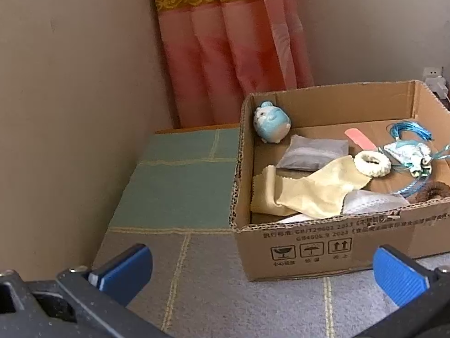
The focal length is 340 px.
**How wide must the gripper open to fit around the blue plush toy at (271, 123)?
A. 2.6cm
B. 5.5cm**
B

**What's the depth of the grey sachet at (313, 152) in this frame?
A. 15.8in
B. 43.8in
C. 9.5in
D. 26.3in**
A

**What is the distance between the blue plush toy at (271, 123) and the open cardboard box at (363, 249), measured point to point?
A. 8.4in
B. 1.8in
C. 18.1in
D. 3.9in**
A

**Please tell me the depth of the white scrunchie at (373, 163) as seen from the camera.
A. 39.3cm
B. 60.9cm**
A

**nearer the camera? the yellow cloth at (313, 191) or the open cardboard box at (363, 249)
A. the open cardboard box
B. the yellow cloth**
A

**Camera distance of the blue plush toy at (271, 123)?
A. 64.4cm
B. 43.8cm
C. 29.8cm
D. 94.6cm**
B

